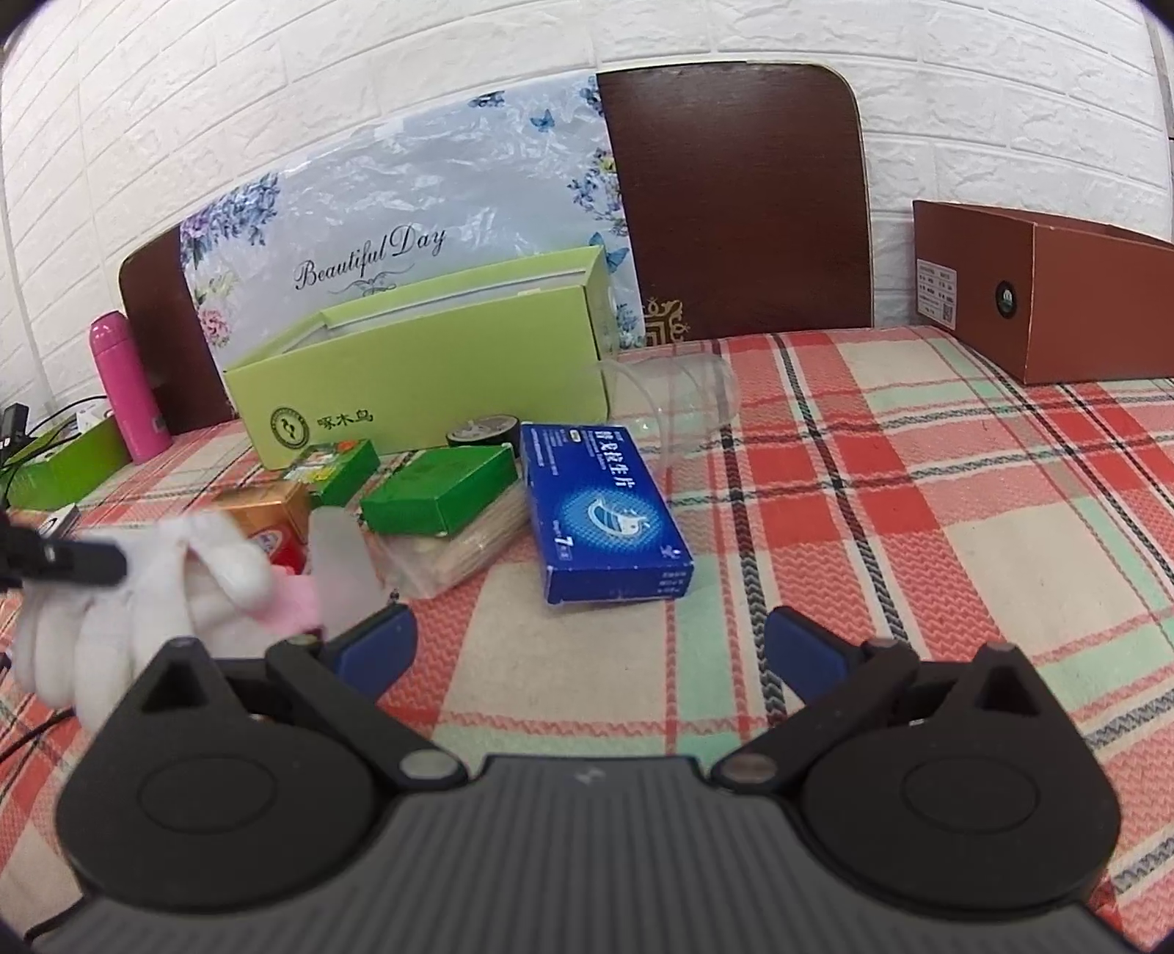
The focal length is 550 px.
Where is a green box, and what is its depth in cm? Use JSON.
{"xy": [438, 494], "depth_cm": 24.3}
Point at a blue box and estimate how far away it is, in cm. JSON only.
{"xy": [609, 538], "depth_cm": 20.7}
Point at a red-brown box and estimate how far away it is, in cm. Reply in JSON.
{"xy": [996, 273], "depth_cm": 27.8}
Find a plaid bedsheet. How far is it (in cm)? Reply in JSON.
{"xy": [886, 488], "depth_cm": 23.6}
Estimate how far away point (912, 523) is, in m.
0.213
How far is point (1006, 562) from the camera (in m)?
0.177
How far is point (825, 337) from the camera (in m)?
0.390
